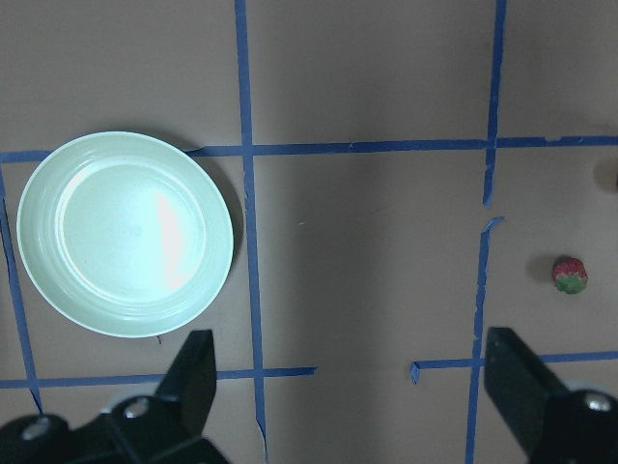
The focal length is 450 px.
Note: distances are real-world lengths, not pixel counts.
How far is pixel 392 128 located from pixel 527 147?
0.137 metres

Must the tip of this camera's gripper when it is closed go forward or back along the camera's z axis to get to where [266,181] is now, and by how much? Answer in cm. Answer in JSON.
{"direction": "forward", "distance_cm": 28.1}

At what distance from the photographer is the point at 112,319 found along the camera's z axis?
44.7 centimetres

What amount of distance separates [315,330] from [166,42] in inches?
12.38

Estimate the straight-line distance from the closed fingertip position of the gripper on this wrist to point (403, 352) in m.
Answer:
0.354

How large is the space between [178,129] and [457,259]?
30.6 centimetres

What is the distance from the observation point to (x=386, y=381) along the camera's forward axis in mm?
497

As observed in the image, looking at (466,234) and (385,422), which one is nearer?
(466,234)

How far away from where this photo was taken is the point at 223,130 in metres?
0.426

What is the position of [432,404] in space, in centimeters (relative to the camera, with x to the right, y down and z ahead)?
(13.0, 19.6, 50.8)

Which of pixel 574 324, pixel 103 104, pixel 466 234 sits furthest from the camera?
pixel 574 324

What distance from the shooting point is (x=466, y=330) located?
0.488 m

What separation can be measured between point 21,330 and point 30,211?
134mm

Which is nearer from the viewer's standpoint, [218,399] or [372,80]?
[372,80]

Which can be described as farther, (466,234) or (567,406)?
(466,234)

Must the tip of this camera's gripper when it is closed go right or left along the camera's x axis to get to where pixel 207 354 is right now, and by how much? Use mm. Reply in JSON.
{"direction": "left", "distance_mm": 44}

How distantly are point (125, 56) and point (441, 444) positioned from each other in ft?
1.725

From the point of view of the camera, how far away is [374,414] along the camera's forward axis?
1.661 ft

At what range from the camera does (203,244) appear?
44.3 centimetres

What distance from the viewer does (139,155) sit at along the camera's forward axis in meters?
0.418

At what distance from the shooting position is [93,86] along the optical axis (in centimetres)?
41.2

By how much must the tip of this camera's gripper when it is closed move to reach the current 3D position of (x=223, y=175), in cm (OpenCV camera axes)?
(-10.1, -9.2, 27.7)

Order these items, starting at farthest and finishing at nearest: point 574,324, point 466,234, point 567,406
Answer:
point 574,324 > point 466,234 > point 567,406

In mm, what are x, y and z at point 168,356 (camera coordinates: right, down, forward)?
(-157, 133, 478)

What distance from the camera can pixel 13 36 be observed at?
1.308 feet

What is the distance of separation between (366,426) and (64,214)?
0.388 meters

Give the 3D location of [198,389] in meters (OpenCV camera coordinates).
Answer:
(-0.033, 0.044, 0.125)
